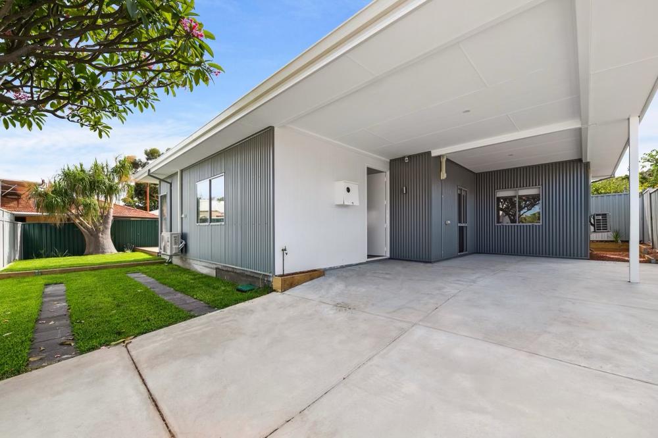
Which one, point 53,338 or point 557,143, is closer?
point 53,338

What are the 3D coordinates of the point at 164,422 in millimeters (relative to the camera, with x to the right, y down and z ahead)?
(-859, 1061, 1427)

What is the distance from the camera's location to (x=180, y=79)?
8.29ft

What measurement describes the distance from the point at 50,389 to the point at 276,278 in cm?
270

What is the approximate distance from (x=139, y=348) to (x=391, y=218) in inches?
231

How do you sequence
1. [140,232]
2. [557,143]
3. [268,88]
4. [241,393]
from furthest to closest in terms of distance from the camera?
[140,232], [557,143], [268,88], [241,393]

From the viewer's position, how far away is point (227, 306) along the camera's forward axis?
11.7 ft

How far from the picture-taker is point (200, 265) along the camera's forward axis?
22.0 ft

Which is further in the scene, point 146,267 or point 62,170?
point 62,170

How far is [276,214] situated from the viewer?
14.7 ft

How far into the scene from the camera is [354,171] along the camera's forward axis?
6117 millimetres

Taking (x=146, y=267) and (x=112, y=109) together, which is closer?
(x=112, y=109)

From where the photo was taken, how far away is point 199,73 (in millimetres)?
2188

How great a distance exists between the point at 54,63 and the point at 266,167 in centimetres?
273

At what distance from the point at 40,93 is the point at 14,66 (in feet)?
0.74

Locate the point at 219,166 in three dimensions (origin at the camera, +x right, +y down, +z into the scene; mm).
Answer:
(-2403, -1162, 6008)

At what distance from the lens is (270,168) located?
4535mm

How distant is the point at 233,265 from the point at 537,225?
8.05 m

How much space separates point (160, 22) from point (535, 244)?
9.27 m

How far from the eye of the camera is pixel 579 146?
5.99 m

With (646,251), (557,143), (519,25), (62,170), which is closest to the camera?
(519,25)

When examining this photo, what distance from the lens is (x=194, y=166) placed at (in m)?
7.10

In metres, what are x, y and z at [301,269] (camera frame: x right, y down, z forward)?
(-0.50, 0.91, 4.89)
